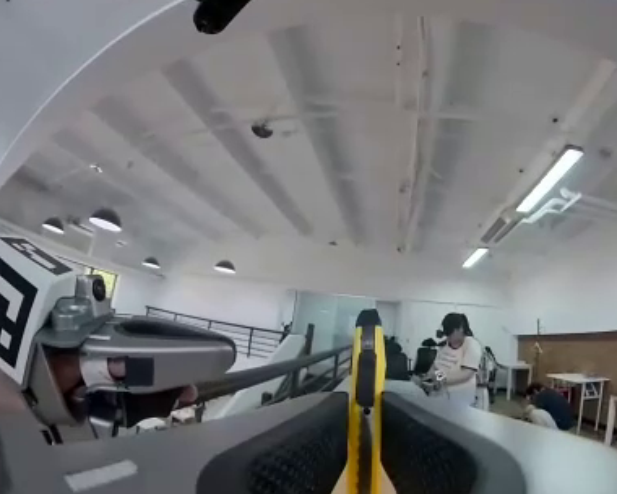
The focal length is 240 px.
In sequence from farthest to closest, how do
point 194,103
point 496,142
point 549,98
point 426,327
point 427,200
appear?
point 426,327 > point 427,200 > point 194,103 > point 496,142 > point 549,98

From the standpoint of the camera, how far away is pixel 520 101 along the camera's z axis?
1.592 metres

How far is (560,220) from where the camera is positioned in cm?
246.4

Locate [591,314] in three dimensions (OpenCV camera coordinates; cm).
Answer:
(386.0, 87.6, 191.8)

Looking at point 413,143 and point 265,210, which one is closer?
point 413,143

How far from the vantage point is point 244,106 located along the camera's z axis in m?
2.901

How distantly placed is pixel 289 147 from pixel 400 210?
2102 mm

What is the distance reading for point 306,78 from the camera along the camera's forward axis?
2360 millimetres

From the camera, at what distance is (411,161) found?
2718 mm

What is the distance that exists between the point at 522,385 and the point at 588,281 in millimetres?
2845

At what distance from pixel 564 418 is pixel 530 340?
265.6cm

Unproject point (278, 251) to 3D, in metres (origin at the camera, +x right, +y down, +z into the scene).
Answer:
(-0.779, 0.102, 6.459)

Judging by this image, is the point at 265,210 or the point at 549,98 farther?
the point at 265,210

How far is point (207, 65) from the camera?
2.405 meters

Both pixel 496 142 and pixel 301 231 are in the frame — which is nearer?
pixel 496 142

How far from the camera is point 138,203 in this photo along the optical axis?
5.884m

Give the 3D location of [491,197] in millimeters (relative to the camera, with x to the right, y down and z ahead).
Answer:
(2662, -805, 2992)

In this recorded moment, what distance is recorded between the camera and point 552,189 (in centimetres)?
184.9

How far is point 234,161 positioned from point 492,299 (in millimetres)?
5953

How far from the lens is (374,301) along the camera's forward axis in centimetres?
546.3

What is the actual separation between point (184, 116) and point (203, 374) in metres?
3.869

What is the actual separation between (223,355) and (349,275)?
570.3 cm

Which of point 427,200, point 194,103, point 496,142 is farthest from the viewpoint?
point 427,200
